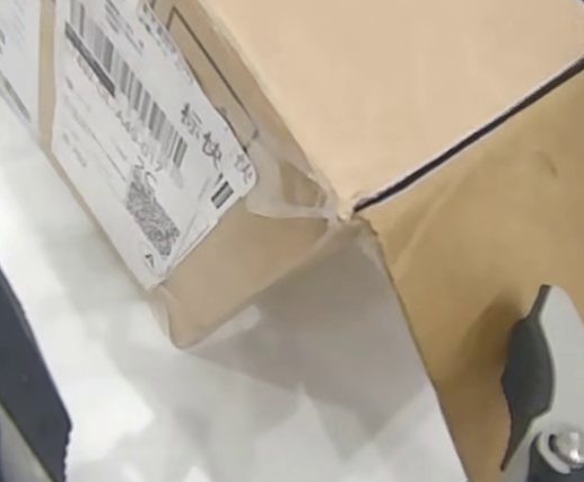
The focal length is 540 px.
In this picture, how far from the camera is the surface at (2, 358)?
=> Estimated at 3.7in.
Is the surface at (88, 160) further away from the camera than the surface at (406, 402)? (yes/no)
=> no
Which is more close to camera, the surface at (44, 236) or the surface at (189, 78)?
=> The surface at (189, 78), by the look of it.
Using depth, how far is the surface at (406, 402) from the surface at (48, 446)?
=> Looks like 8.5in.
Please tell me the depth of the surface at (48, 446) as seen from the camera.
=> Somewhere near 3.7in.
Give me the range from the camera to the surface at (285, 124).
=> It's roughly 4.1in from the lens.
